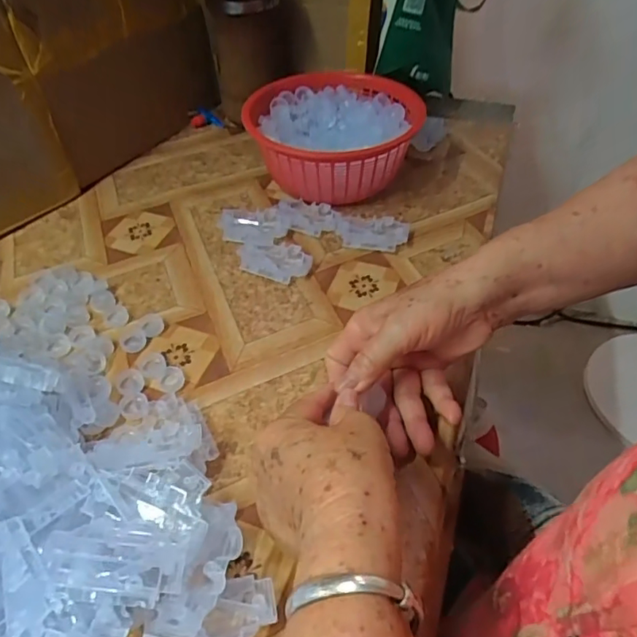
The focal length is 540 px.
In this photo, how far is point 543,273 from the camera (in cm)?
34.3

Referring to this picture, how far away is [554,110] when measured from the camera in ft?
3.638

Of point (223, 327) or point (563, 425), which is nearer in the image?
point (223, 327)

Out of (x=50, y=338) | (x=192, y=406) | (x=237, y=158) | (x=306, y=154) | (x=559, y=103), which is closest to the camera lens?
(x=192, y=406)

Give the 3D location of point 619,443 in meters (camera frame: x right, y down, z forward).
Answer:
(0.661, 0.274, 1.183)

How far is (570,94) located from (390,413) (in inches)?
40.19

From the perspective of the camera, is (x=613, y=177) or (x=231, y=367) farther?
(x=231, y=367)

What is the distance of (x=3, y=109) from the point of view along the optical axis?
1.678ft

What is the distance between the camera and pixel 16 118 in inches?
20.64

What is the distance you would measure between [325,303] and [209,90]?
60.2 cm

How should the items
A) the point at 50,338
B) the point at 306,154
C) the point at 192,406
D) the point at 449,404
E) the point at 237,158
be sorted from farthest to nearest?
1. the point at 237,158
2. the point at 306,154
3. the point at 50,338
4. the point at 192,406
5. the point at 449,404

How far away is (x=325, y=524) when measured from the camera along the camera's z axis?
0.770 ft

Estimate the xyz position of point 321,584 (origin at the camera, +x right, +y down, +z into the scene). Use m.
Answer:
(0.001, 0.105, 0.213)

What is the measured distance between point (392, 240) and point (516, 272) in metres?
0.193

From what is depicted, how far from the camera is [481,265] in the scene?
0.342 metres

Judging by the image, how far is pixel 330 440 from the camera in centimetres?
26.7

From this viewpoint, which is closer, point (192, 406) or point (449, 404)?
point (449, 404)

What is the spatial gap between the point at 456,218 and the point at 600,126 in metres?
0.863

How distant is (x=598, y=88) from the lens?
112.7 centimetres

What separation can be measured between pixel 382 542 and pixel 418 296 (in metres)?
0.160

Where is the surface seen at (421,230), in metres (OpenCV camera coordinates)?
(0.103, -0.088, 0.535)

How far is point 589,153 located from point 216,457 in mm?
1198

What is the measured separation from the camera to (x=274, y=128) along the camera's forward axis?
580mm
